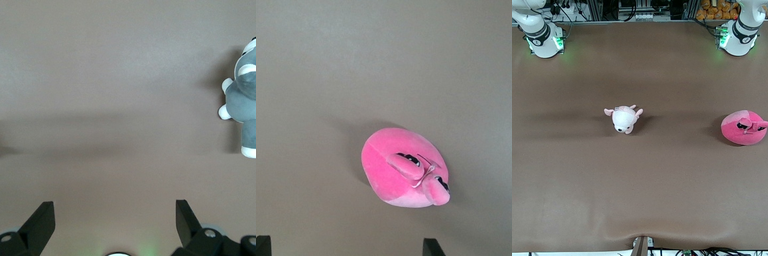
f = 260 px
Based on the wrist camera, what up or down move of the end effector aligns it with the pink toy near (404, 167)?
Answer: Up: 2.4 centimeters.
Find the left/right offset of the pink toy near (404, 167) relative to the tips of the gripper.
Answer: Right: 7.5 centimeters.
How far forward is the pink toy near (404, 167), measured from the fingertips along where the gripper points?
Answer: 24.4 centimeters.
